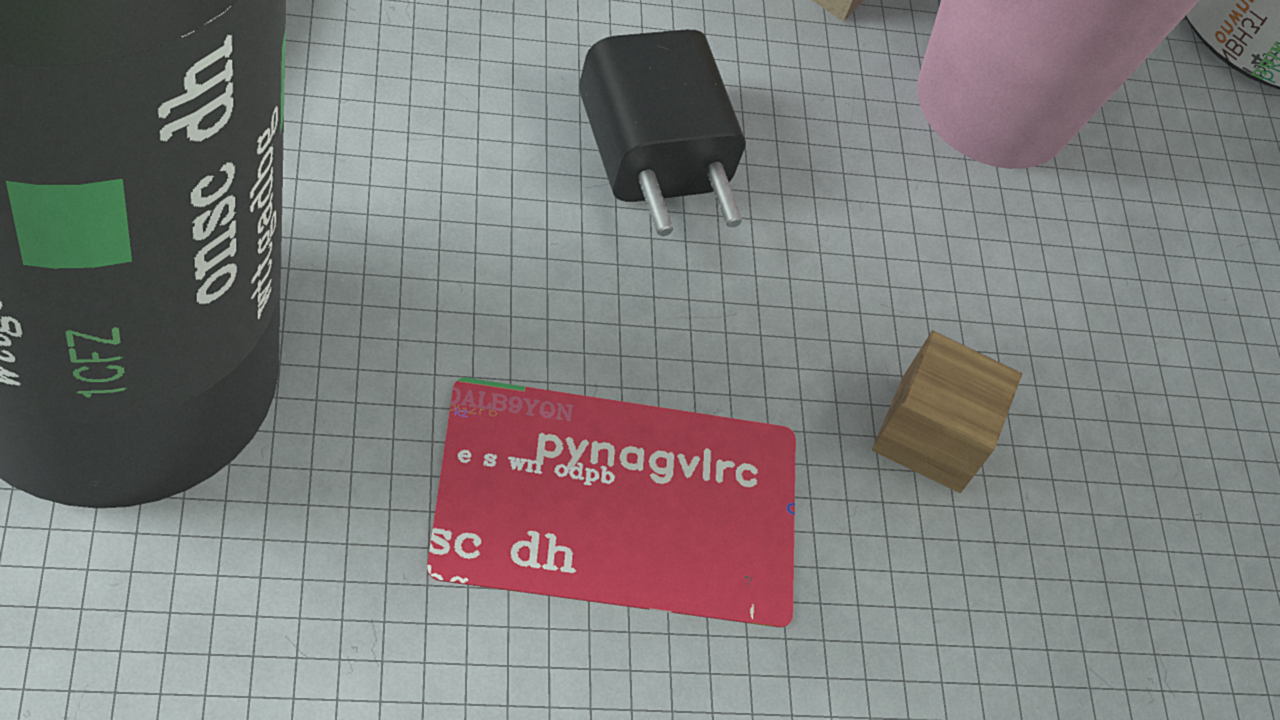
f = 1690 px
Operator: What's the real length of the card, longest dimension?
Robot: 86mm
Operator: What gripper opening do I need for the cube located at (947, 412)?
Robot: 26mm
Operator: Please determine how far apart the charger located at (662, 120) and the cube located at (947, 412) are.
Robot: 104mm
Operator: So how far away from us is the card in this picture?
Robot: 401mm
